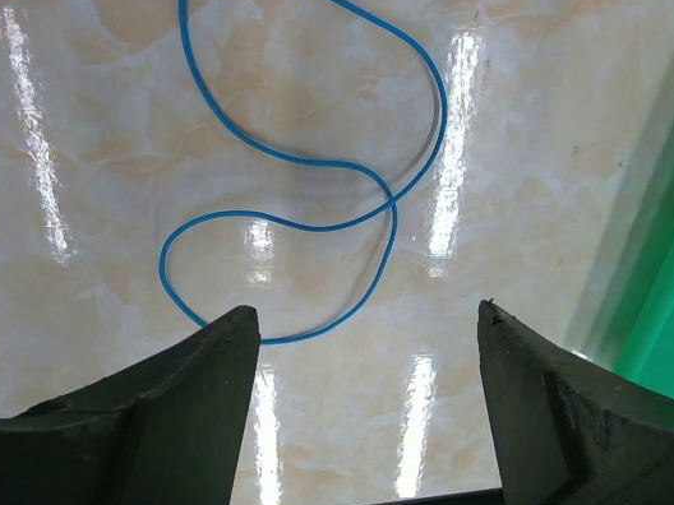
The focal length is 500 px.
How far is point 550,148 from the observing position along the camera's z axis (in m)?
0.196

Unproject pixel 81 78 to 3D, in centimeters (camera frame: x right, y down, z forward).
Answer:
(-8.1, -5.6, 16.2)

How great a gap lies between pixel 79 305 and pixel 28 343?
27 mm

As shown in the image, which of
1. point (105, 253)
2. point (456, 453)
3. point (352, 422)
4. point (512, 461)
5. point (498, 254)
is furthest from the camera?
point (456, 453)

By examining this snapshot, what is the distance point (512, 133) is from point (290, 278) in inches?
4.14

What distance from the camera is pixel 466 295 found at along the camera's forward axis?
0.724 feet

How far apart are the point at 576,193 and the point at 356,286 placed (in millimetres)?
102

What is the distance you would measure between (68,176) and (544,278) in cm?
19.7

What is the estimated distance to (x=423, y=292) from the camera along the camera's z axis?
0.711 feet

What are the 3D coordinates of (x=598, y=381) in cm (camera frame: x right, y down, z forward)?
(4.6, 2.3, 8.5)

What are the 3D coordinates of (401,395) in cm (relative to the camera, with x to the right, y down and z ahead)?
(3.1, 7.0, 24.0)

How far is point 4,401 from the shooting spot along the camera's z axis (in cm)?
20.8

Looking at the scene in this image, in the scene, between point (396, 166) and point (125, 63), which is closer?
point (125, 63)

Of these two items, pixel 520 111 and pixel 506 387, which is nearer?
pixel 506 387

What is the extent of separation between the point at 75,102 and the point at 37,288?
72mm

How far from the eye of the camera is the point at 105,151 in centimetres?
17.3

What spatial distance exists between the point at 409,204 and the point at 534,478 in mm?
121

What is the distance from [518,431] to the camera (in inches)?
4.17

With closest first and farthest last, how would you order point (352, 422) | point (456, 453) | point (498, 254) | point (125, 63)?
point (125, 63) < point (498, 254) < point (352, 422) < point (456, 453)

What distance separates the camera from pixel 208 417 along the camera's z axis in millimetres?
106

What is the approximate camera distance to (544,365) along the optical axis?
0.306 feet

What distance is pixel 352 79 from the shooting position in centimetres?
17.4

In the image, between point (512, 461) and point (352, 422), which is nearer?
point (512, 461)
